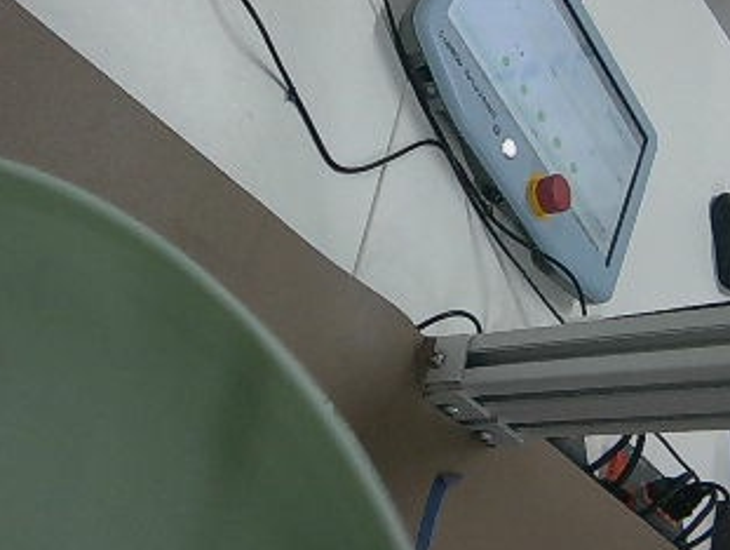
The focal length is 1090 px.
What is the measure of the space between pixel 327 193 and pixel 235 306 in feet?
1.721

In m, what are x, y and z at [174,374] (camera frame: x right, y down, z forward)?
(-0.029, 0.015, 0.168)

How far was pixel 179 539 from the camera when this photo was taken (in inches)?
6.89

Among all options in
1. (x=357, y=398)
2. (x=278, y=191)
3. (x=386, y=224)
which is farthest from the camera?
(x=386, y=224)

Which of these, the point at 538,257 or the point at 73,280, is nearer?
the point at 73,280

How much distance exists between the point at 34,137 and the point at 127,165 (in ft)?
0.138

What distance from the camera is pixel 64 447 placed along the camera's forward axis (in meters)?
0.181

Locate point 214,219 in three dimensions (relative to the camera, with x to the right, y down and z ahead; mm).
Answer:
(-63, -23, 456)

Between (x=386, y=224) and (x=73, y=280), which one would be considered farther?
(x=386, y=224)

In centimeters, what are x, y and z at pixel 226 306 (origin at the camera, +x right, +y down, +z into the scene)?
(-1.9, 0.4, 14.9)

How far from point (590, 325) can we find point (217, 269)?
173mm

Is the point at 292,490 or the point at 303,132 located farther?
the point at 303,132

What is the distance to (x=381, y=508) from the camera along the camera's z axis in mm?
145

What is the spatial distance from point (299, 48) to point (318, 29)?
25 mm

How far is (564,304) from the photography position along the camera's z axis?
0.875 metres

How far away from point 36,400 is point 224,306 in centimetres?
4.9

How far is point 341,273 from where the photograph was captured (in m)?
0.512

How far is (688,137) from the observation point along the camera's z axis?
1133mm

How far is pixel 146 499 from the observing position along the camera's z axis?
17.6 centimetres

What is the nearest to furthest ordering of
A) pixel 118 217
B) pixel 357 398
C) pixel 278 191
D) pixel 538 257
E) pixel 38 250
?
pixel 118 217 → pixel 38 250 → pixel 357 398 → pixel 278 191 → pixel 538 257

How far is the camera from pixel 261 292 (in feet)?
1.549

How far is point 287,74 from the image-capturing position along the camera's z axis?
2.155ft
